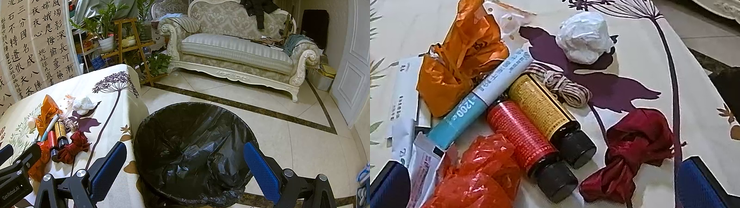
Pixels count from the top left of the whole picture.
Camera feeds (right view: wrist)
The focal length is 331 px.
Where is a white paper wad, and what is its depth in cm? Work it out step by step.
Pixel: (585, 38)
Edge pixels: (564, 51), (606, 23)
Apparent size = √((606 - 564)² + (51 - 23)²) = 50 px
Physical size ≈ 4.1 cm
Depth = focal length × physical size / apparent size = 331 × 4.1 / 50 = 27.1 cm
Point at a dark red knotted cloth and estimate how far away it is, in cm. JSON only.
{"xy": [632, 154], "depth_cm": 18.1}
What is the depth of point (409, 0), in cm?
36.0
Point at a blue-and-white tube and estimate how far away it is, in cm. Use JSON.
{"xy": [478, 101], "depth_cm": 21.0}
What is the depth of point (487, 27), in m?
0.237
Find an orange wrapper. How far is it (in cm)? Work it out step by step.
Pixel: (461, 56)
Edge pixels: (416, 89), (493, 16)
Apparent size = √((493 - 416)² + (89 - 16)²) = 106 px
Physical size ≈ 7.7 cm
Depth = focal length × physical size / apparent size = 331 × 7.7 / 106 = 24.0 cm
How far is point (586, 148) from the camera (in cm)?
18.9
